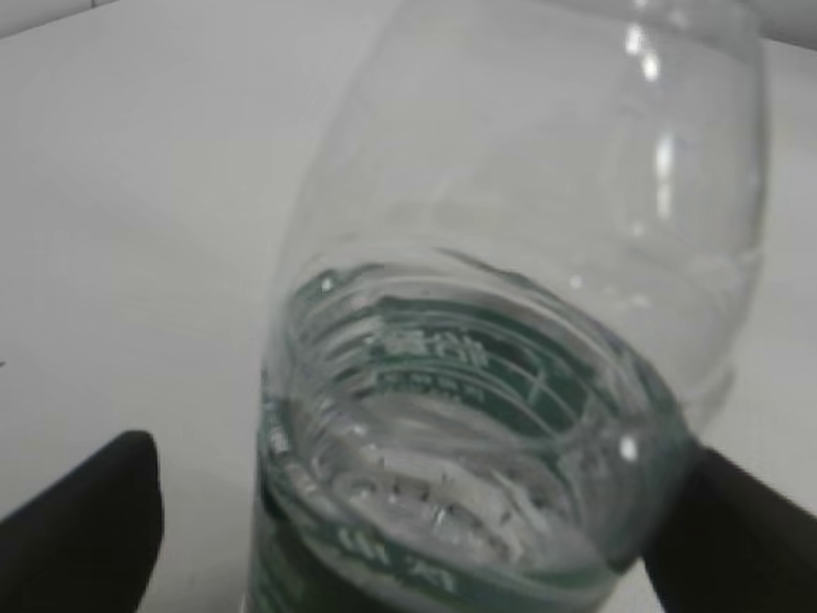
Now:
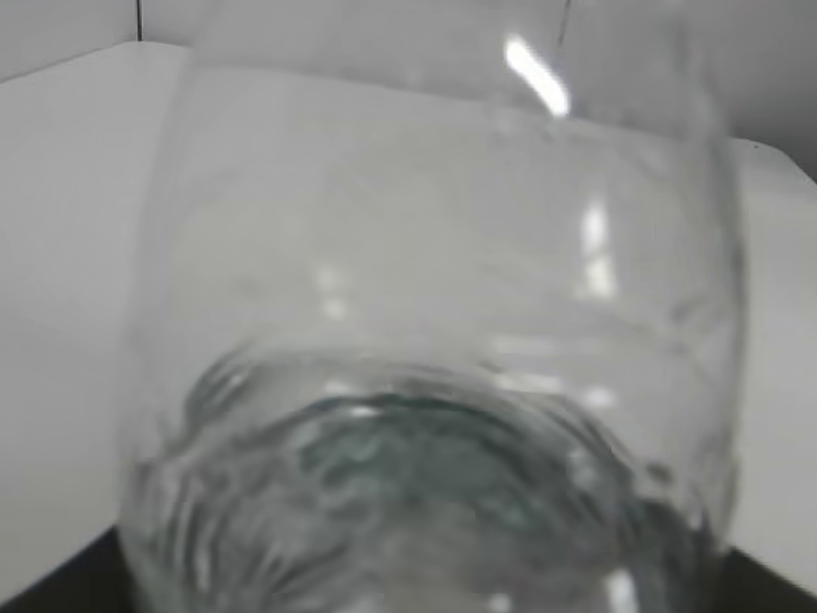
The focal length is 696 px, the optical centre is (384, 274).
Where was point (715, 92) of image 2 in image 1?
out of view
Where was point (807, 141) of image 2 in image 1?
out of view
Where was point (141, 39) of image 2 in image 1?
out of view
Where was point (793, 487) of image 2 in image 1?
out of view
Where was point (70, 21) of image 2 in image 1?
out of view
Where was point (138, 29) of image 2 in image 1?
out of view
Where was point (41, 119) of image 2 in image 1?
out of view
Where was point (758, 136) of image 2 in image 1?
out of view
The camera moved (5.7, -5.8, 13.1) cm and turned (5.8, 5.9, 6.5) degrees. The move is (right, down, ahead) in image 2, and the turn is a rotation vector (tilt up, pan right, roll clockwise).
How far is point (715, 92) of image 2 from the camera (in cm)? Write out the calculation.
Same point in image 1: out of view, so can't triangulate
Estimated depth ≈ 60.8 cm
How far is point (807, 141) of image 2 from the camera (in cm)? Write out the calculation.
Same point in image 1: out of view, so can't triangulate
Estimated depth ≈ 63.0 cm
